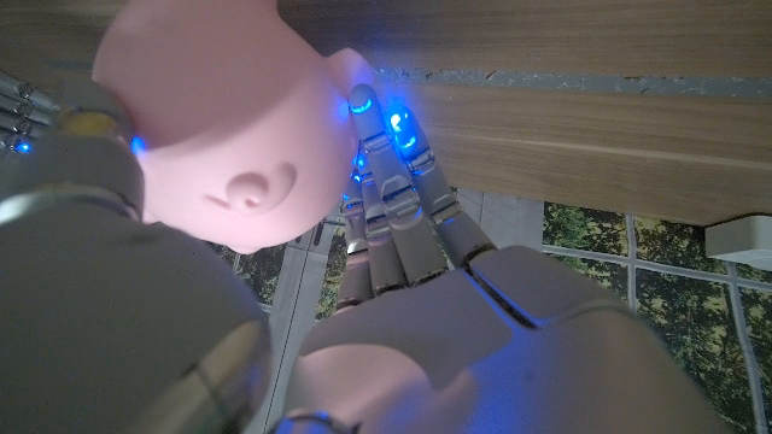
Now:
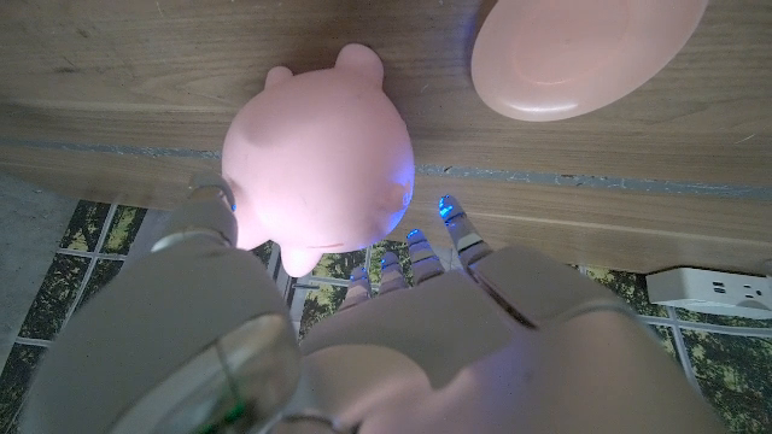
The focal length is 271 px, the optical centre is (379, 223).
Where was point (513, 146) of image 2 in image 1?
[571, 34]
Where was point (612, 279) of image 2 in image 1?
[663, 230]
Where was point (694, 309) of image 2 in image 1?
[760, 266]
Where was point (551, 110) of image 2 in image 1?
out of view
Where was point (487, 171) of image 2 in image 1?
[536, 76]
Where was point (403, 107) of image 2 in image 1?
out of view
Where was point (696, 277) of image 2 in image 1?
[768, 228]
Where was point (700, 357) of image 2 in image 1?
[758, 317]
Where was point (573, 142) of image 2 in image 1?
[648, 22]
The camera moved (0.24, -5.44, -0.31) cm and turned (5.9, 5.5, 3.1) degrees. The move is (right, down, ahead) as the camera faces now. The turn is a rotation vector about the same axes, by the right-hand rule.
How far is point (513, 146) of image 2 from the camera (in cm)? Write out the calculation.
In image 1: (571, 34)
Lens distortion: small, but non-square pixels can throw off triangulation
Estimated depth ≈ 23.0 cm
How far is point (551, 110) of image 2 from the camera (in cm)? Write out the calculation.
In image 1: out of view, so can't triangulate
Estimated depth ≈ 17.5 cm
